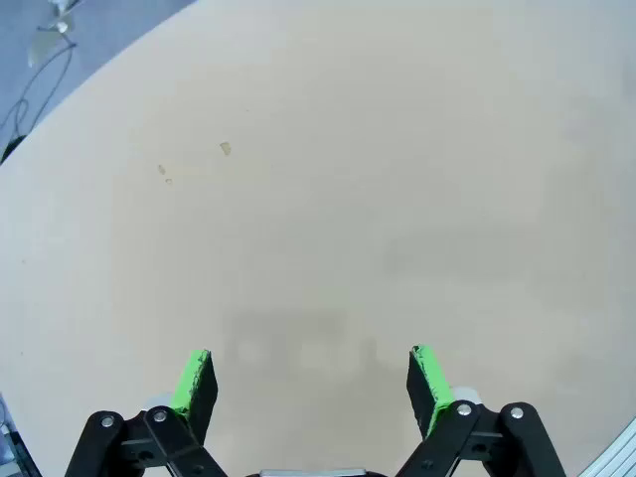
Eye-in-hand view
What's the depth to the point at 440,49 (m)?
0.269 m

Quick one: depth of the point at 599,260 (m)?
0.230 m

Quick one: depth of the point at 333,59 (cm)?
27.8 cm

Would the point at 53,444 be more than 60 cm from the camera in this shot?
No

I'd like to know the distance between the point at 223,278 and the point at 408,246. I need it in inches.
5.4 in

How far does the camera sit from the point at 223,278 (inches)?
10.3 in

